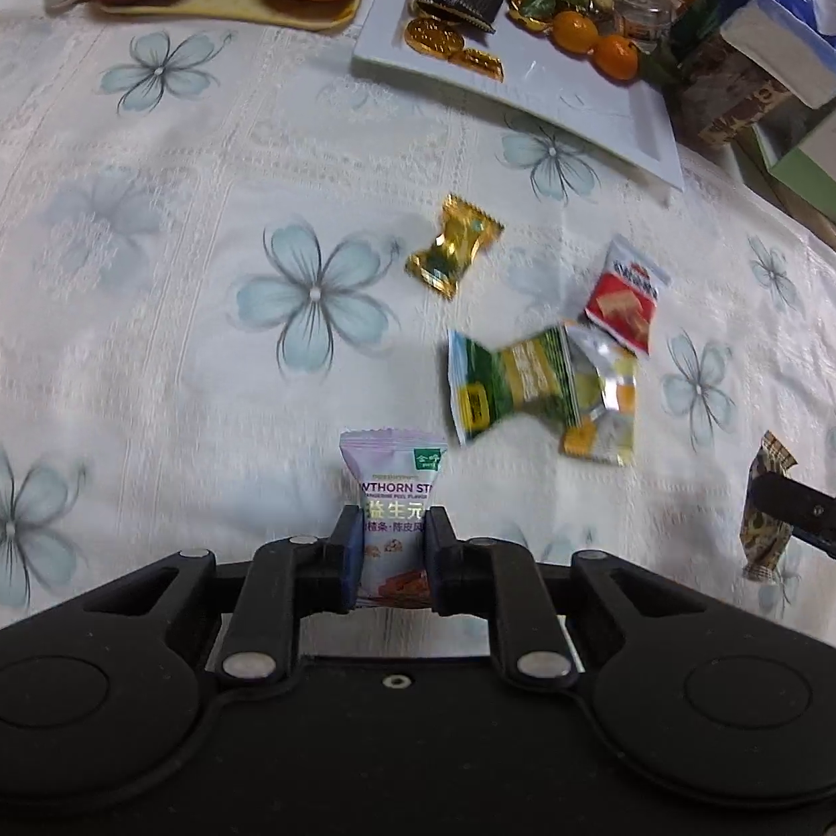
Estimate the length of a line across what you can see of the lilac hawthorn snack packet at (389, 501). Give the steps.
Actual size: about 5.8 cm
Opposite edges: (384, 606), (393, 429)
Size in the image = sqrt((393 - 384)^2 + (606 - 429)^2) = 177 px
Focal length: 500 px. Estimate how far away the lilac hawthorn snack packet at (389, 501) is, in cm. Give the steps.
Depth = focal length * actual size / size in the image = 500 * 5.8 / 177 = 16.4 cm
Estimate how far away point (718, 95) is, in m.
0.289
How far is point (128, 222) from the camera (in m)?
0.209
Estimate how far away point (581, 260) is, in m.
0.278
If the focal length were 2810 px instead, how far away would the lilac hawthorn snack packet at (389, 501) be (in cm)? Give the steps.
Depth = focal length * actual size / size in the image = 2810 * 5.8 / 177 = 92.1 cm
